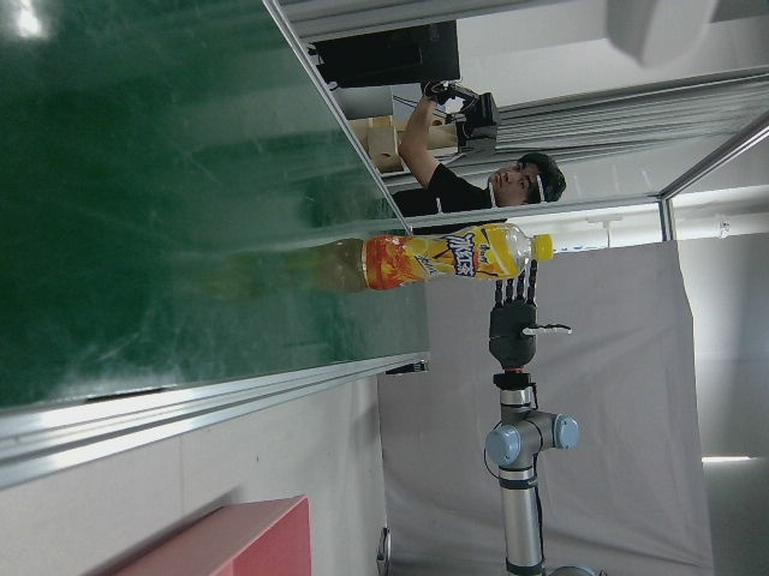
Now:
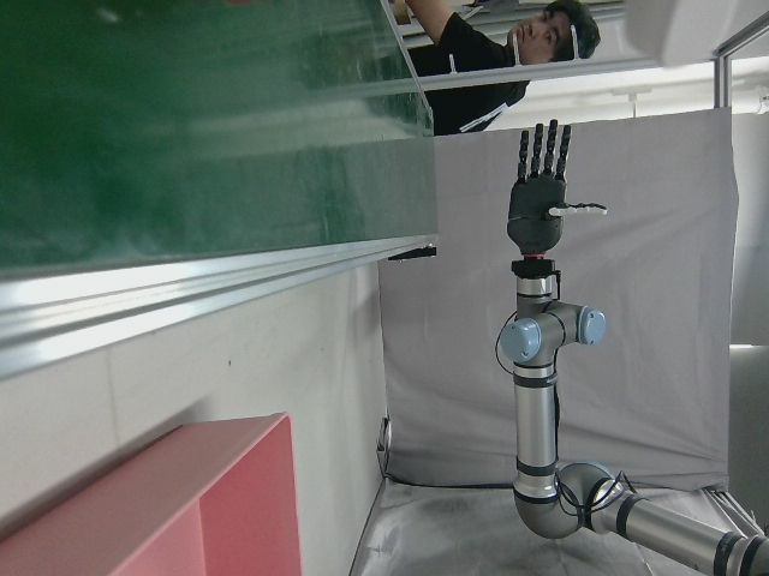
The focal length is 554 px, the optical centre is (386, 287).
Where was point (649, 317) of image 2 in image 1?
[625, 425]
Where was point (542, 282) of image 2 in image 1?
[521, 393]
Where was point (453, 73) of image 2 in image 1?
[440, 214]
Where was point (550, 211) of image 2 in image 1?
[524, 331]
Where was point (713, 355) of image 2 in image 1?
[687, 461]
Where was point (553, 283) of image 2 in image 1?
[530, 394]
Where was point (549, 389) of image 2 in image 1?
[531, 491]
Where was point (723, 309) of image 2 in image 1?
[691, 417]
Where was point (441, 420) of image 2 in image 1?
[438, 529]
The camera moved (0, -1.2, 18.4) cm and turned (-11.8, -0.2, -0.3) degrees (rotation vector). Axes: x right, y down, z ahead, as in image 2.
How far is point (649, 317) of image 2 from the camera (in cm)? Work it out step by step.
Same point in image 1: (625, 425)
Lens distortion: small
Corrected for the turn = (625, 425) rotated by (11.8, 0.2, 0.3) degrees = (620, 309)
Parallax in x = 620 - 649 = -29 px
Pixels from centre = 620 - 386 = 234 px
Depth = (focal length * move right - pixels from centre * move ahead) / parallax = (554 * 0 - 234 * 18.4) / (-29) = (0 - 4305.6) / (-29) = -4305.6 / (-29) = 148.5 cm
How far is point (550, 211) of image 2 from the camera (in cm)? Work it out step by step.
Same point in image 1: (524, 331)
Lens distortion: small
Corrected for the turn = (524, 331) rotated by (11.8, 0.2, 0.3) degrees = (527, 217)
Parallax in x = 527 - 550 = -23 px
Pixels from centre = 527 - 386 = 141 px
Depth = (focal length * move right - pixels from centre * move ahead) / parallax = (554 * 0 - 141 * 18.4) / (-23) = (0 - 2594.4) / (-23) = -2594.4 / (-23) = 112.8 cm
